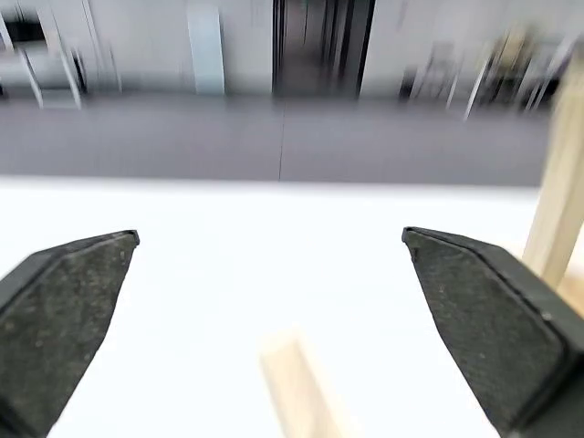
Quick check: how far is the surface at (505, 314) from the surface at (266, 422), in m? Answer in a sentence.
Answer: In the real scene, the surface at (505, 314) and the surface at (266, 422) are separated by 0.169 metres, point to point.
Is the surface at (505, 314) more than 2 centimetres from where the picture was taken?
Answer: Yes
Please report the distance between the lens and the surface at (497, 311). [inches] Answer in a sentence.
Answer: The surface at (497, 311) sits 2.3 inches from the camera.
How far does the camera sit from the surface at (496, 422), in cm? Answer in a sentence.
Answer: The distance between the lens and the surface at (496, 422) is 6.1 centimetres.
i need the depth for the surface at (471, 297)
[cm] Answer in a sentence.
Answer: In this image, the depth of the surface at (471, 297) is roughly 6.6 centimetres.
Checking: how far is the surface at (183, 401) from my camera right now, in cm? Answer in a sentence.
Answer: The surface at (183, 401) lies at roughly 18.3 centimetres from the camera.
